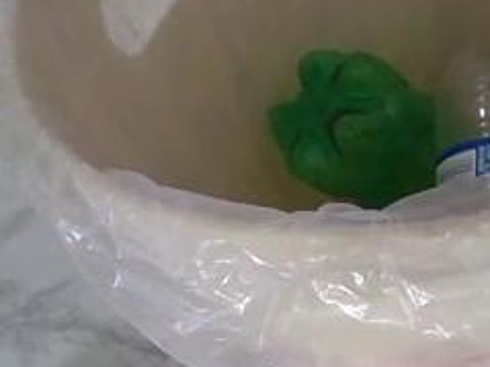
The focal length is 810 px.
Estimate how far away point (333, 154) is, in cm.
32.5
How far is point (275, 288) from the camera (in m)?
0.136
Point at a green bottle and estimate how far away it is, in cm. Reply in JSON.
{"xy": [353, 128], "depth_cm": 31.8}
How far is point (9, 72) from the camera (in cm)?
20.4
